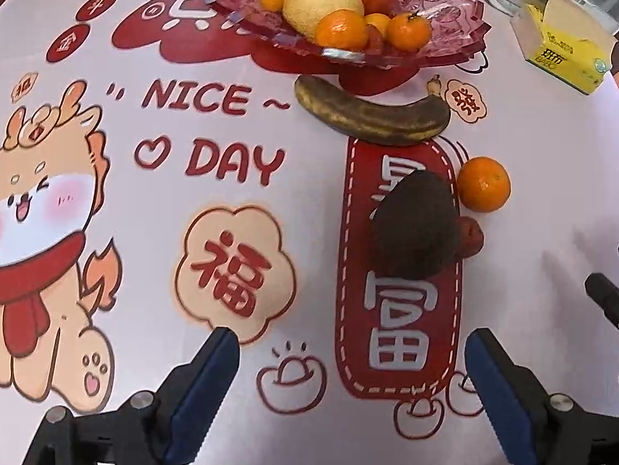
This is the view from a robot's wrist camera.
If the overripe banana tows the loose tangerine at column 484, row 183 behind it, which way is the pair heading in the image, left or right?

left

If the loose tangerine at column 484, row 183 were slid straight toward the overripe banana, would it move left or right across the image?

left

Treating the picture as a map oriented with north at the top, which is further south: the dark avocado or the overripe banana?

the dark avocado

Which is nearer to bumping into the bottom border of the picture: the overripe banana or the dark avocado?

the dark avocado

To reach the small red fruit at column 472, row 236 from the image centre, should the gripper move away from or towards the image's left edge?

away from

